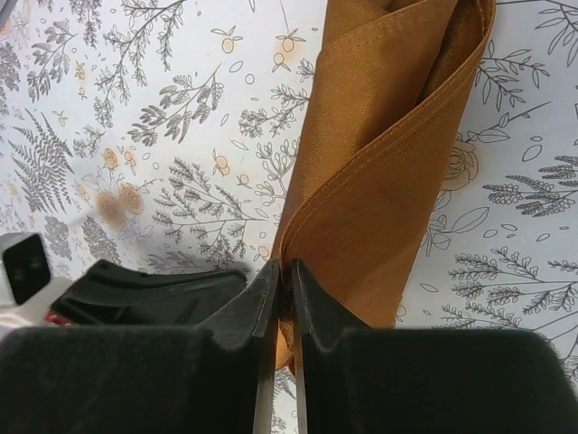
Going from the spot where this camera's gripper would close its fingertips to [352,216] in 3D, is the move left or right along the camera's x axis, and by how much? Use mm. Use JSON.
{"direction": "right", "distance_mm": 28}

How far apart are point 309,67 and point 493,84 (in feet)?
0.287

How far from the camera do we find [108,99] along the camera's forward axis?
276 millimetres

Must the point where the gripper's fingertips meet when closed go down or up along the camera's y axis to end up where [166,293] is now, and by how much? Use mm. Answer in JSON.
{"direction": "down", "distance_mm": 32}

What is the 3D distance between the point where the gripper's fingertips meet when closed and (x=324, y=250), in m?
0.018

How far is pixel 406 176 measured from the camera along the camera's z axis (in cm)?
15.1

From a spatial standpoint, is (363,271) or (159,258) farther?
(159,258)

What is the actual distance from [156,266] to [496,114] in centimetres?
29.9

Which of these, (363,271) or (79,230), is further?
(79,230)

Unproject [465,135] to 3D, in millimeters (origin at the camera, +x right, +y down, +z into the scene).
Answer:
(81, -39, 162)

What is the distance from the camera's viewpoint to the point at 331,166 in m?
0.168

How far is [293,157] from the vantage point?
8.36 inches

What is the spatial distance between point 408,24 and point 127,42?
194 mm

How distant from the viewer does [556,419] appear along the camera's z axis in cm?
2.9

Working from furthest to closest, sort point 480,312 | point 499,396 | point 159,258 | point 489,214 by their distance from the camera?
point 159,258, point 480,312, point 489,214, point 499,396

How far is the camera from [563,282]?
6.52 inches

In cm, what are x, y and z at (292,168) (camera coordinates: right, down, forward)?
(0.2, -3.2, 21.6)

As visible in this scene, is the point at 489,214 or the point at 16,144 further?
the point at 16,144

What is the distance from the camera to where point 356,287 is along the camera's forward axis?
17.5cm

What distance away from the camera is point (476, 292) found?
189 mm

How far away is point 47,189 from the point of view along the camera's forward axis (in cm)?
38.9

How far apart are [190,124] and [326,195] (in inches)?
5.74

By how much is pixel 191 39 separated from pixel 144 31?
0.040 metres

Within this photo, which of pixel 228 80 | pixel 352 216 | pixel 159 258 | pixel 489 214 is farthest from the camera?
pixel 159 258

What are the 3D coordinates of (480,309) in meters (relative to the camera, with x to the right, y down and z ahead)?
(0.104, 0.048, 0.192)

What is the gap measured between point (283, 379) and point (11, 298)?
21.4 centimetres

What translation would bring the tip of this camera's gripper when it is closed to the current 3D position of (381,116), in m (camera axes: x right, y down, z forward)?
(0.041, -0.064, 0.004)
